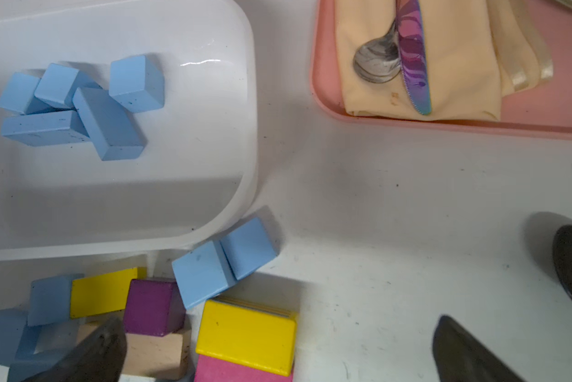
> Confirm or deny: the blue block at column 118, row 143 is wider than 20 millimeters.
yes
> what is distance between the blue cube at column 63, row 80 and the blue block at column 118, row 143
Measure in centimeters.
7.2 centimeters
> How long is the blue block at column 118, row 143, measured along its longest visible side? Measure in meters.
0.063 meters
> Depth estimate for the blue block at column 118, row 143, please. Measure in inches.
9.1 inches
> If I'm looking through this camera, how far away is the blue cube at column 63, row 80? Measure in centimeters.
24.7 centimeters
